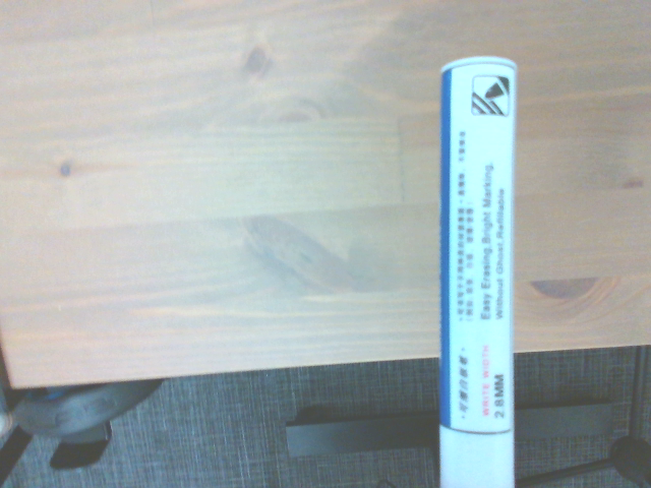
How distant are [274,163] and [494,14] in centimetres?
12.8

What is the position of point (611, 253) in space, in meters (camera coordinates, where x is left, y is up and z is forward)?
(-0.146, -0.008, 0.319)

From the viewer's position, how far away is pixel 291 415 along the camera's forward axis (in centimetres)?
100.9

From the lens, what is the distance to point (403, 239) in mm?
323

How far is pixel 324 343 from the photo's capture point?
33.8cm

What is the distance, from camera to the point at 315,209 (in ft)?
1.056

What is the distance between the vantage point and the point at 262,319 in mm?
337

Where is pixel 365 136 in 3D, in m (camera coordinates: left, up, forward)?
(-0.020, 0.051, 0.311)

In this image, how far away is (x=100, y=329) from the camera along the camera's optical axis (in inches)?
13.54

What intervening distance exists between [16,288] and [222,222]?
121mm

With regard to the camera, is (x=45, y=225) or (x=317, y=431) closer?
(x=45, y=225)

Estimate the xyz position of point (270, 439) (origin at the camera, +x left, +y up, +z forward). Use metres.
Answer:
(0.093, -0.332, 1.021)

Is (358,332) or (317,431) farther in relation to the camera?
(317,431)

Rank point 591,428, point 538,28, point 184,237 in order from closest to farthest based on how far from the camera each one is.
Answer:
point 538,28, point 184,237, point 591,428

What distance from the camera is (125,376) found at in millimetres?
349

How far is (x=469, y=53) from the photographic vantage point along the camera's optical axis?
298mm

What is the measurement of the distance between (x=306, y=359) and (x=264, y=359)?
0.023 m

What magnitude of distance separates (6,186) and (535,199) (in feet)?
0.900

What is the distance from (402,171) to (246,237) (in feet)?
0.291

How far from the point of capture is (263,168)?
318 mm

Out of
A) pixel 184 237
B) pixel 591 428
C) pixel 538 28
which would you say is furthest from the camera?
pixel 591 428

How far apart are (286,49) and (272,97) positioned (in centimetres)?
2.4

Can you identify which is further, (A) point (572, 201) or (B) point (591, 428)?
(B) point (591, 428)
